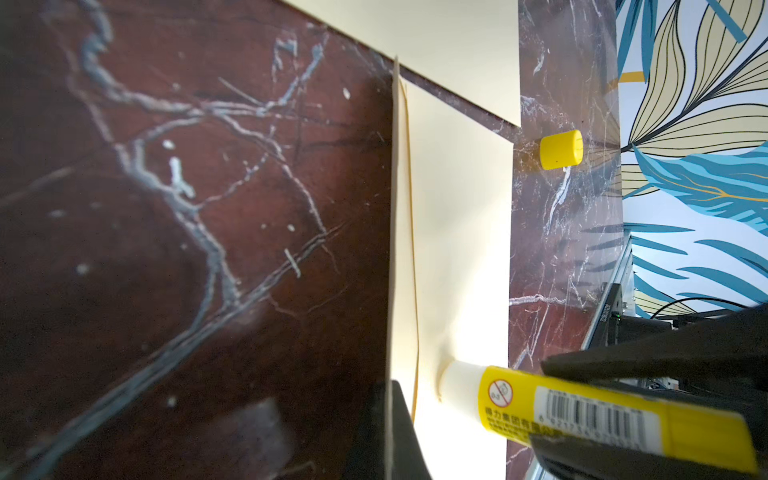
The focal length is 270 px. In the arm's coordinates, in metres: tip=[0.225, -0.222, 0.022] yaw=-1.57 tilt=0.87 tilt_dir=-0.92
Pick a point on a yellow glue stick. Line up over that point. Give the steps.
Yellow glue stick: at (521, 404)
Going straight down, the gripper lands at: (366, 381)
Error right in the image ≈ 0.043 m
Error up in the image ≈ -0.009 m
Image right, in the arm's axes = (cos(yaw), sin(yaw)) = (cos(-1.57), sin(-1.57)) = (0.001, -1.000)
Image up, in the arm's axes = (-sin(yaw), cos(yaw)) = (1.000, 0.001)
Move = error right × image right + error up × image up = 0.043 × (0.001, -1.000) + (-0.009) × (1.000, 0.001) = (-0.009, -0.043) m
Target = tip + move = (0.225, -0.222) + (-0.009, -0.043) = (0.216, -0.265) m
Length of the move = √((-0.009)² + (-0.043)²) = 0.044 m
Lined up already (within 0.02 m)? 0.044 ≥ 0.02, so no
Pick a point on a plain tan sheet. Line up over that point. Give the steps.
Plain tan sheet: at (452, 39)
Going straight down, the gripper lands at: (366, 381)
Error right in the image ≈ 0.054 m
Error up in the image ≈ 0.146 m
Image right, in the arm's axes = (cos(yaw), sin(yaw)) = (cos(-1.57), sin(-1.57)) = (0.001, -1.000)
Image up, in the arm's axes = (-sin(yaw), cos(yaw)) = (1.000, 0.001)
Move = error right × image right + error up × image up = 0.054 × (0.001, -1.000) + 0.146 × (1.000, 0.001) = (0.146, -0.054) m
Target = tip + move = (0.225, -0.222) + (0.146, -0.054) = (0.371, -0.276) m
Length of the move = √(0.146² + (-0.054)²) = 0.156 m
Lined up already (within 0.02 m)? 0.156 ≥ 0.02, so no
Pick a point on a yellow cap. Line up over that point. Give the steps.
Yellow cap: at (561, 152)
Going straight down, the gripper lands at: (366, 381)
Error right in the image ≈ 0.183 m
Error up in the image ≈ 0.115 m
Image right, in the arm's axes = (cos(yaw), sin(yaw)) = (cos(-1.57), sin(-1.57)) = (0.001, -1.000)
Image up, in the arm's axes = (-sin(yaw), cos(yaw)) = (1.000, 0.001)
Move = error right × image right + error up × image up = 0.183 × (0.001, -1.000) + 0.115 × (1.000, 0.001) = (0.115, -0.183) m
Target = tip + move = (0.225, -0.222) + (0.115, -0.183) = (0.340, -0.405) m
Length of the move = √(0.115² + (-0.183)²) = 0.216 m
Lined up already (within 0.02 m)? 0.216 ≥ 0.02, so no
